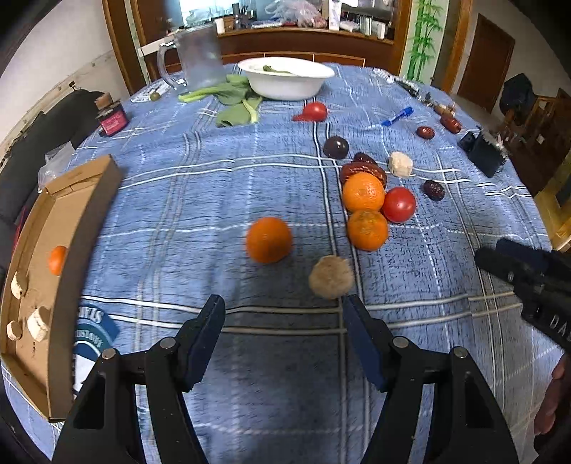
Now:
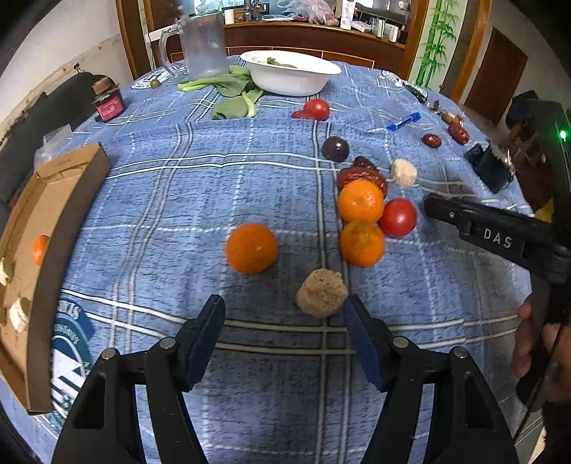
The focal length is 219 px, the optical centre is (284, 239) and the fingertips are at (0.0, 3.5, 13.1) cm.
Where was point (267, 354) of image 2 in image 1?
[289, 335]
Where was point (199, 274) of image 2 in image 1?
[221, 268]
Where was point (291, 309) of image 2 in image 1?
[309, 293]
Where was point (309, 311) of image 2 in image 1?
[322, 294]
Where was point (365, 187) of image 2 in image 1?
[366, 179]
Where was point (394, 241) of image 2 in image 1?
[396, 226]
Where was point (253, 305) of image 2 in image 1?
[274, 291]
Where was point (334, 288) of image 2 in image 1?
[341, 273]
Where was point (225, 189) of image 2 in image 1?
[238, 190]
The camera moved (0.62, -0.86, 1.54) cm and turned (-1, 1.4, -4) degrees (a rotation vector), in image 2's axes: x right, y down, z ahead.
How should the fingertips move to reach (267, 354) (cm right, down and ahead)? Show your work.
Match in image 1: (289, 335)
Lens distortion: too large to triangulate
Estimated depth ≈ 11.9 cm
Right of the camera ≈ -1.0 cm
Down from the camera ≈ 6.9 cm
Offset = (right, down, depth) − fingertips = (-1.0, 6.9, 11.9) − (0.0, 3.5, 13.1) = (-1.0, 3.4, -1.2) cm
Between the fingers? no
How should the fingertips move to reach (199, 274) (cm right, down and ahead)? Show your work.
Match in image 1: (221, 268)
Lens distortion: too large to triangulate
Estimated depth ≈ 14.2 cm
Right of the camera ≈ -5.9 cm
Down from the camera ≈ 2.4 cm
Offset = (right, down, depth) − fingertips = (-5.9, 2.4, 14.2) − (0.0, 3.5, 13.1) = (-5.9, -1.1, 1.1) cm
Between the fingers? no
